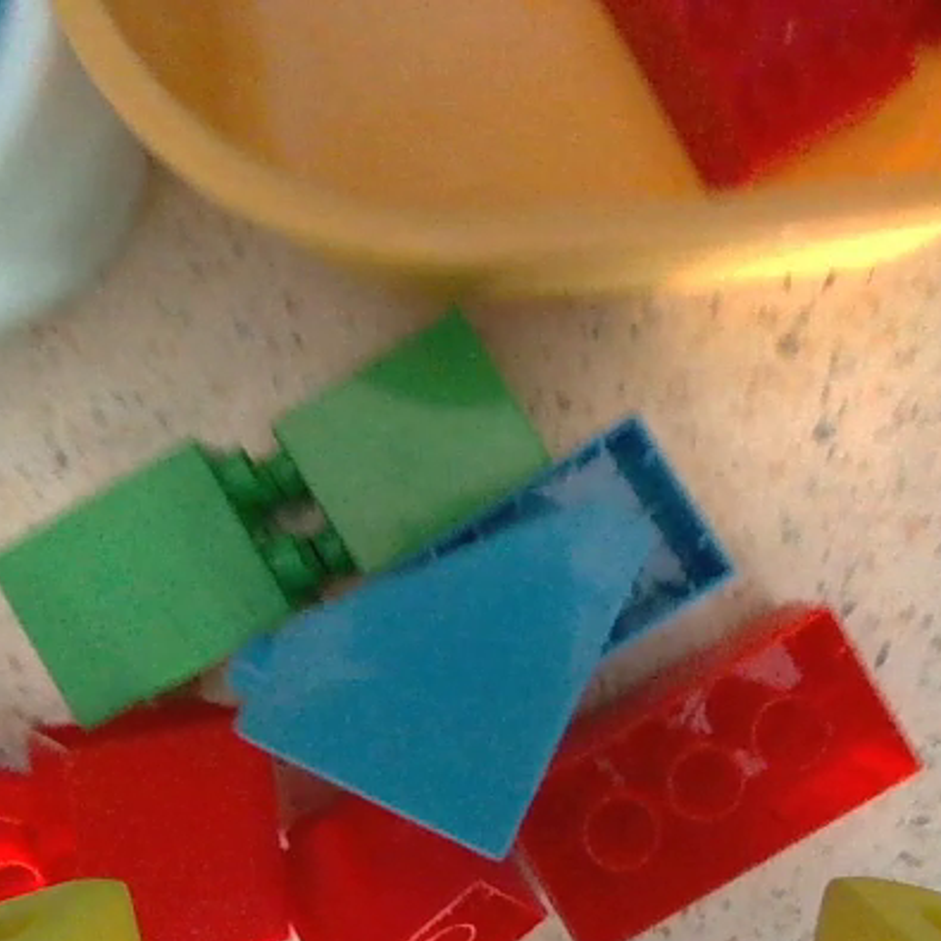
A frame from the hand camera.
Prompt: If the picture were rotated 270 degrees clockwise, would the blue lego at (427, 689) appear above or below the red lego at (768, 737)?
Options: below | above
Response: below

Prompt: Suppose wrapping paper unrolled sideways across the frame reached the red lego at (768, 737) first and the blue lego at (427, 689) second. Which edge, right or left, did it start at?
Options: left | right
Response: right

